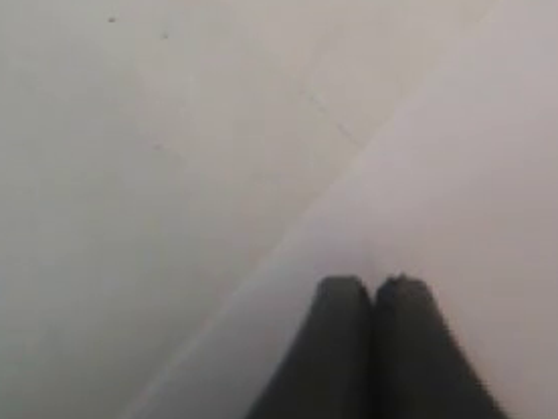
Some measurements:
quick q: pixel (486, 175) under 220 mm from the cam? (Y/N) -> Y
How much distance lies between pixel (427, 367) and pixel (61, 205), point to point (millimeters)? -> 48
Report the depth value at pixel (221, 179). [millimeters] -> 127
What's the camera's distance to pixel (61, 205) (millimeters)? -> 119
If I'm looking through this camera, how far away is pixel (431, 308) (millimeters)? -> 110
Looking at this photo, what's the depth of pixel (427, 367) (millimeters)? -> 96
